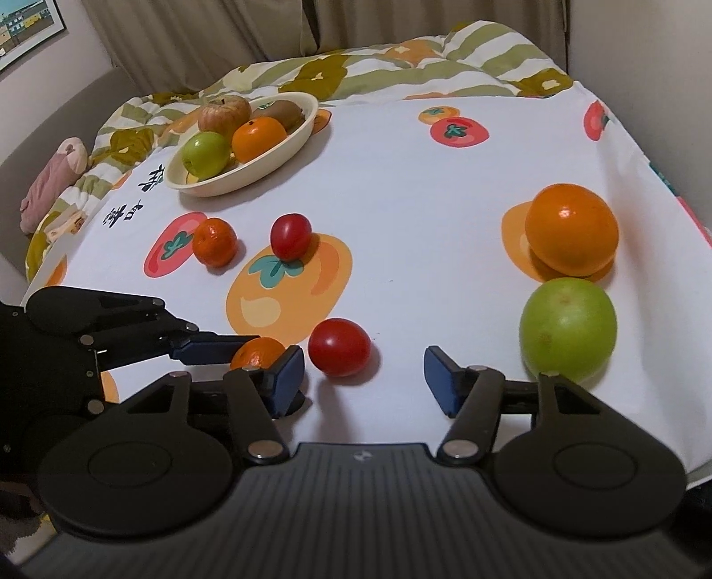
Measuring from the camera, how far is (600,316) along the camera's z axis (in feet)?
0.386

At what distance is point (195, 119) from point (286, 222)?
1.073 meters

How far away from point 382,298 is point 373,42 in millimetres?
1359

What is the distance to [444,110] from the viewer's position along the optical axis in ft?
1.097

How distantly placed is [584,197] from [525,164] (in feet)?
0.362

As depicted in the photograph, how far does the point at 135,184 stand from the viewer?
431mm

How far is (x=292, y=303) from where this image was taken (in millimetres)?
218

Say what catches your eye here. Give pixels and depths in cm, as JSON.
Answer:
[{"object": "green apple", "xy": [568, 328], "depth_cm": 12.1}, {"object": "striped quilt", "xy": [400, 63], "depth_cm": 83.3}, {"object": "red tomato", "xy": [339, 346], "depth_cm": 16.4}, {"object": "cream bowl", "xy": [285, 154], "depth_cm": 30.1}]

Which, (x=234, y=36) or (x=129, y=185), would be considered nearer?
(x=129, y=185)

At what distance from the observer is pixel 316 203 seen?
0.276 metres

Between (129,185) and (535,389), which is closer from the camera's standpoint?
(535,389)

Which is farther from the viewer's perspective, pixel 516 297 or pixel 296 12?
pixel 296 12

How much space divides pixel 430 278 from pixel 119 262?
1.100 ft

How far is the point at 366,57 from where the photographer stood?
0.827m

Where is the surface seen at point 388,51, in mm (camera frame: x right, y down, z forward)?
(97, -777, 962)

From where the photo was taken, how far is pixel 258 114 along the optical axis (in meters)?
0.340

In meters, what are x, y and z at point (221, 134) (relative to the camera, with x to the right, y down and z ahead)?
(-0.166, -0.168, 0.347)

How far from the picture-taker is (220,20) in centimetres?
102.5
